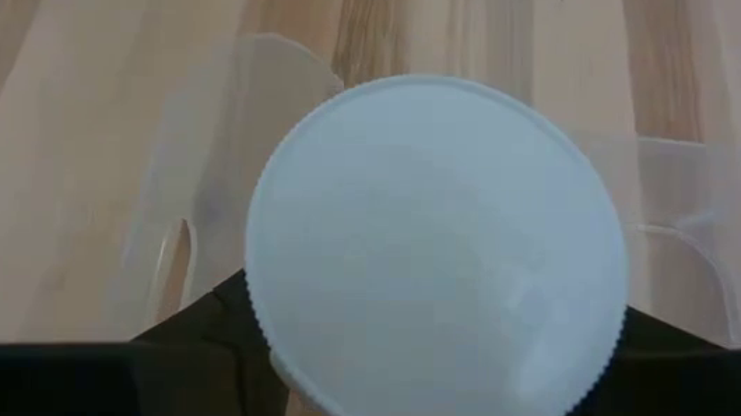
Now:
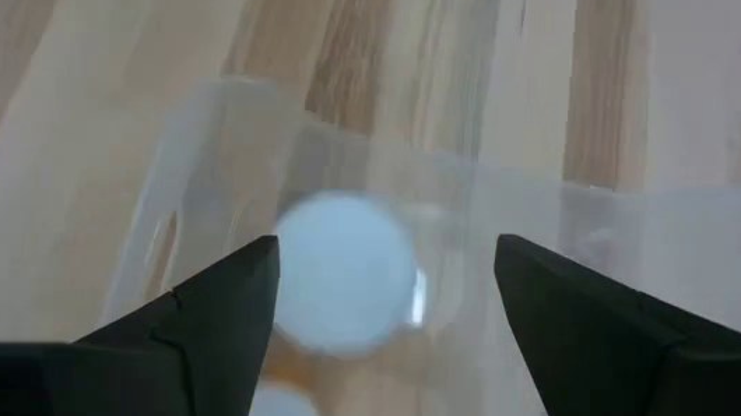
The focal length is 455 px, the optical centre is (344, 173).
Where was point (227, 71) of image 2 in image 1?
[232, 68]
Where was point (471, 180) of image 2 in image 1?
hidden
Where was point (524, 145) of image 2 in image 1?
[587, 119]
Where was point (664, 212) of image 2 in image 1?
out of view
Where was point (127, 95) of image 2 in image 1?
[120, 103]
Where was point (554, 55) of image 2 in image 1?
[603, 17]
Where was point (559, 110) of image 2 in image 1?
[621, 77]
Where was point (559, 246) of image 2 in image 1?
[650, 233]
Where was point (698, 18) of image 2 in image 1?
out of view
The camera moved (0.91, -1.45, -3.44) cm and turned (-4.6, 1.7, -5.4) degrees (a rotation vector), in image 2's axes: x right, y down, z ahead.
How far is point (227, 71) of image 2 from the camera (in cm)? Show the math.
Same point in image 1: (232, 68)
Lens distortion: small
Corrected for the turn = (232, 68) rotated by (4.6, -1.7, 5.4) degrees = (227, 17)
Shift in y = 17 - 71 = -54 px
Pixels from centre = 17 - 173 = -156 px
Depth = (focal length · move down - pixels from centre · move ahead) / shift = (455 · (-1.45) - (-156) · (-3.44)) / (-54) = (-659.75 - 536.64) / (-54) = -1196.39 / (-54) = 22.2 cm
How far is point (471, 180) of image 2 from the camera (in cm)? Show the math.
Same point in image 1: hidden, so can't triangulate
Estimated depth ≈ 21.6 cm
